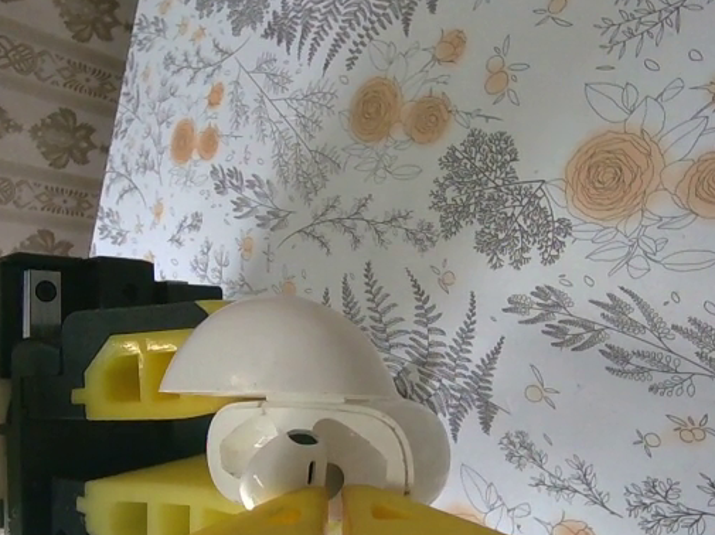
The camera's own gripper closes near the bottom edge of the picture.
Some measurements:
Alignment to the earbud near 290,463, two components please: lateral and vertical. [inches]

Left by 0.3 inches, up by 0.4 inches.

